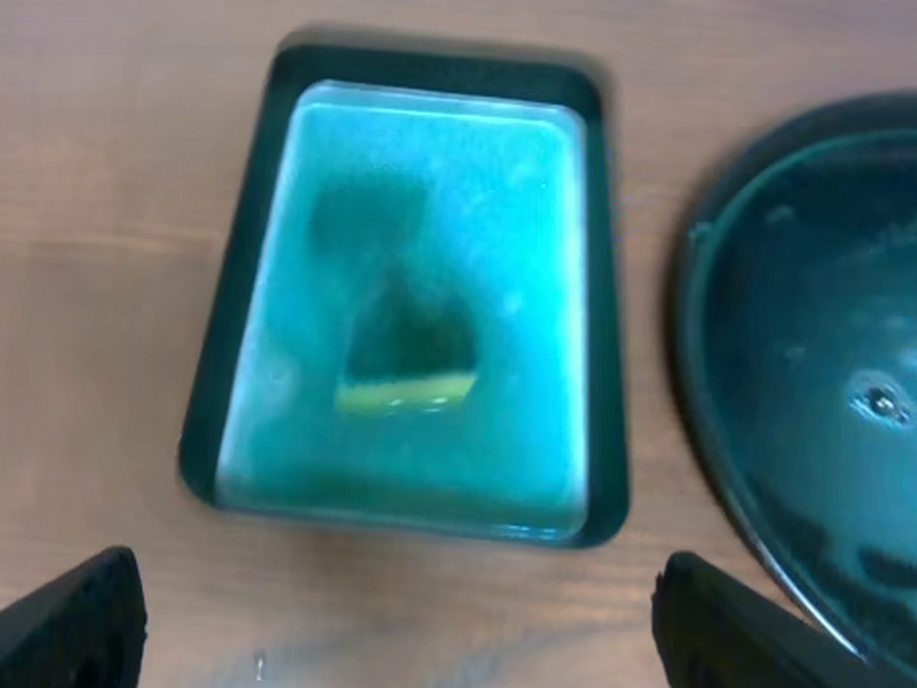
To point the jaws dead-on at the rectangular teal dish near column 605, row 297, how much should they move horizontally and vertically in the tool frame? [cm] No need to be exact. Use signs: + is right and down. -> 11, 5
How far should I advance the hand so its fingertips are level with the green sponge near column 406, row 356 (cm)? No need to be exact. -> 19
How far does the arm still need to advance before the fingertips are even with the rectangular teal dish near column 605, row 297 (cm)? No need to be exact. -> 24
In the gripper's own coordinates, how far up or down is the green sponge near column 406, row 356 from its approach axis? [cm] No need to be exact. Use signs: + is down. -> 6
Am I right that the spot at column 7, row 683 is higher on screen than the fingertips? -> no
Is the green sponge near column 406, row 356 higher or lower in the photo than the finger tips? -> higher
